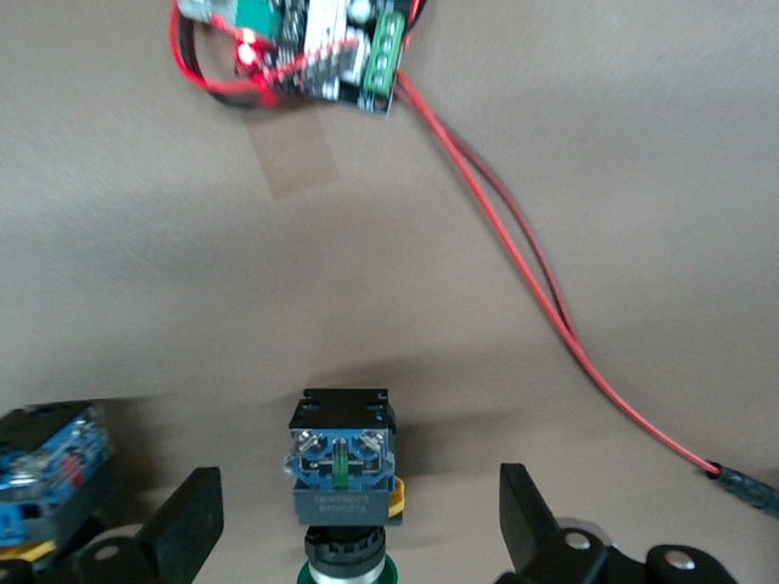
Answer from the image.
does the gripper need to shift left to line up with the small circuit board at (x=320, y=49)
Yes.

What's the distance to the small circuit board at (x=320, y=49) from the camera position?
It's roughly 0.136 meters from the lens.

